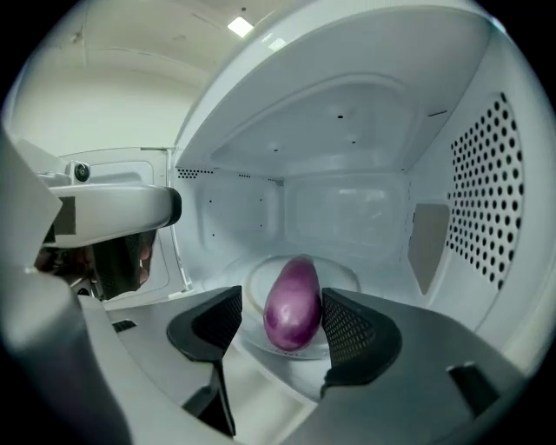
Q: Compute the depth of the point at (382, 222) in camera coordinates.
(a) 235 millimetres (b) 475 millimetres
A: a
Q: Camera distance of the eggplant at (293, 303)?
(a) 35 millimetres (b) 77 millimetres
A: b
Q: does the point at (201, 209) sit closer to the lens than the point at (172, 260) does
(a) Yes (b) No
A: b
Q: I want the one farther from the camera, the point at (300, 207) or the point at (188, 157).
(a) the point at (188, 157) (b) the point at (300, 207)
A: b
Q: The point at (202, 169) is it farther from camera than the point at (317, 203)?
(a) No (b) Yes
A: a
Q: Between the point at (172, 260) and the eggplant at (293, 303), what's the distance?
(a) 97 millimetres (b) 204 millimetres
A: b
